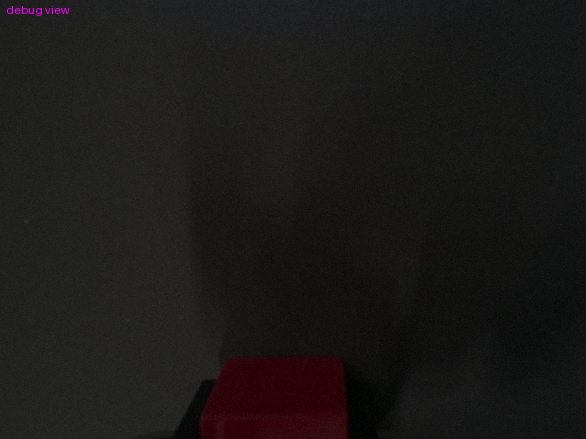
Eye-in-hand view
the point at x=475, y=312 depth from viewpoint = 137 millimetres
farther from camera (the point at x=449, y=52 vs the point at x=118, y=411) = the point at x=118, y=411
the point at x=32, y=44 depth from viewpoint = 142 millimetres
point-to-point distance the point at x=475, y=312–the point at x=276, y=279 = 55 millimetres
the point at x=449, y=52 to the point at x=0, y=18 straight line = 118 millimetres
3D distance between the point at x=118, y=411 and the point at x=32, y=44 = 115 millimetres
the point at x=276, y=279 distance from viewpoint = 146 millimetres
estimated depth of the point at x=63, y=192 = 152 millimetres
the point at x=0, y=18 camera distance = 142 millimetres
